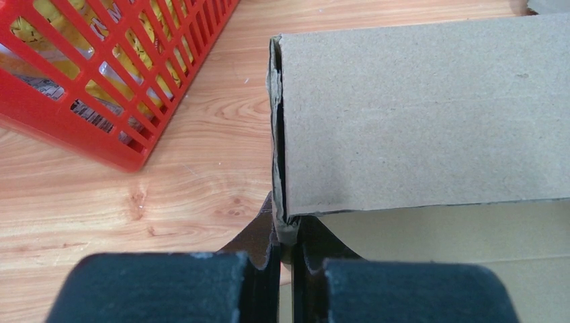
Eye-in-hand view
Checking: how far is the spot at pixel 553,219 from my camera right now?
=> 238 mm
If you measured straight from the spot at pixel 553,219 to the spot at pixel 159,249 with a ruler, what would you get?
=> 331 mm
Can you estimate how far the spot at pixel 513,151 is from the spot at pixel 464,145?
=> 13 mm
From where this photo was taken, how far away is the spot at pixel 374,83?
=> 80 mm
